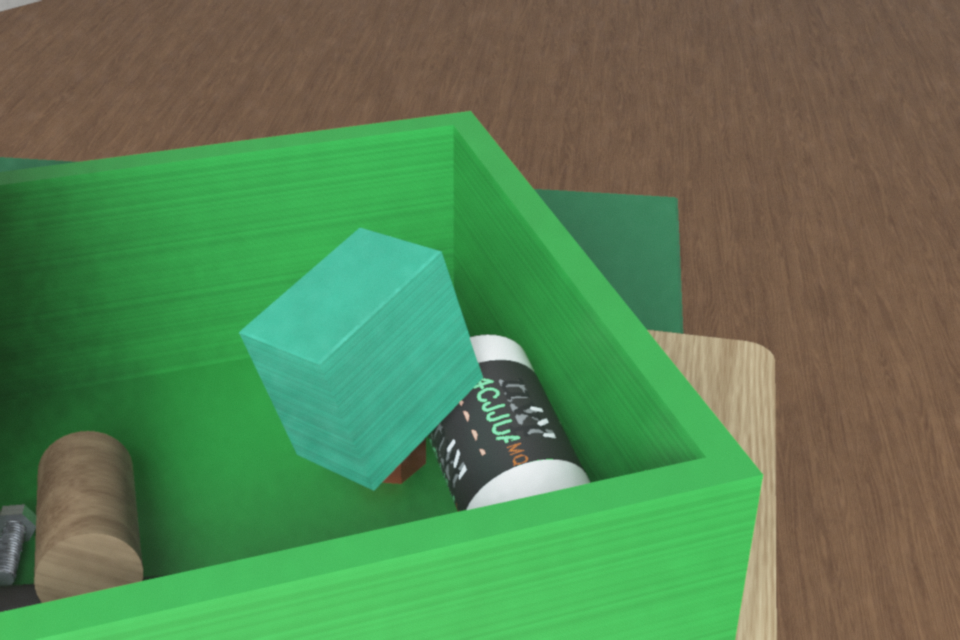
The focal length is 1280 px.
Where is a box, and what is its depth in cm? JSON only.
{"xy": [365, 355], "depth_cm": 45.3}
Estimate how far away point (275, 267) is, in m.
0.65
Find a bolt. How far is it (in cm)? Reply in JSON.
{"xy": [13, 538], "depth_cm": 53.7}
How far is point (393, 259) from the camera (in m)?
0.47
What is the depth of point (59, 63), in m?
3.16
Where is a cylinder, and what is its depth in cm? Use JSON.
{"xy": [85, 518], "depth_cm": 48.2}
